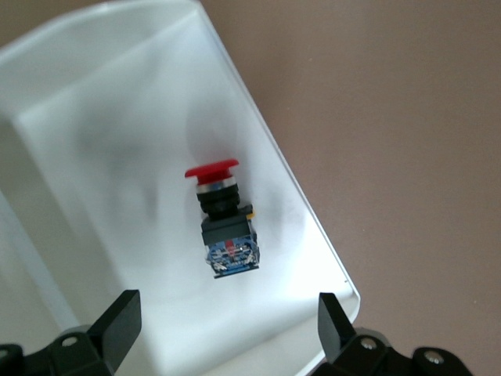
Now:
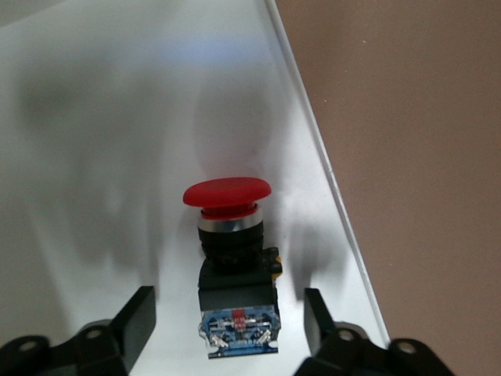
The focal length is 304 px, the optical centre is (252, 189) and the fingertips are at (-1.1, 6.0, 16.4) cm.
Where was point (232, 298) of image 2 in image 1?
[224, 234]
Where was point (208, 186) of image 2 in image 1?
[199, 166]
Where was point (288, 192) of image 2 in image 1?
[254, 169]
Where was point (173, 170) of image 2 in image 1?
[176, 163]
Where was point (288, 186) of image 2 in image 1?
[253, 166]
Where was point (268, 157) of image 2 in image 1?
[238, 147]
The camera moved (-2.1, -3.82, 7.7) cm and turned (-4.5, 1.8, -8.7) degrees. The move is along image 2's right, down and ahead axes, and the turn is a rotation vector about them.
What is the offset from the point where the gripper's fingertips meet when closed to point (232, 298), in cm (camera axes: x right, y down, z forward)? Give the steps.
Same point in image 1: (224, 234)
Lens distortion: small
With the camera's turn undone = (224, 234) rotated by (4.5, -1.8, 8.7) degrees = (210, 205)
Parallax in y = 205 - 298 = -93 px
Pixels from centre = 205 - 189 = 16 px
Depth = (focal length × move down - pixels from centre × move ahead) / parallax = (304 × (-3.82) - 16 × 7.7) / (-93) = (-1161.28 - 123.2) / (-93) = -1284.48 / (-93) = 13.8 cm
Right of the camera = (x - centre x) × depth / focal length = (232 - 252) × 13.8 / 304 = -0.9 cm
Down from the camera = (y - centre y) × depth / focal length = (298 - 189) × 13.8 / 304 = 4.9 cm
From the fingertips = (right, down, depth) - fingertips = (-0.9, 4.9, 13.8) - (-1.1, 6.0, 16.4) = (0.2, -1.1, -2.6) cm
Between the fingers? maybe
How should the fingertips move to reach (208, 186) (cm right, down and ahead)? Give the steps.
Same point in image 1: (199, 166)
Lens distortion: small
With the camera's turn undone = (199, 166) rotated by (4.5, -1.8, 8.7) degrees = (195, 133)
Parallax in y = 133 - 186 = -53 px
Pixels from centre = 133 - 189 = -56 px
Depth = (focal length × move down - pixels from centre × move ahead) / parallax = (304 × (-3.82) - (-56) × 7.7) / (-53) = (-1161.28 - (-431.2)) / (-53) = -730.08 / (-53) = 13.8 cm
Right of the camera = (x - centre x) × depth / focal length = (208 - 252) × 13.8 / 304 = -2.0 cm
Down from the camera = (y - centre y) × depth / focal length = (186 - 189) × 13.8 / 304 = -0.1 cm
From the fingertips = (right, down, depth) - fingertips = (-2.0, -0.1, 13.8) - (-1.1, 6.0, 16.4) = (-0.9, -6.1, -2.6) cm
Between the fingers? no
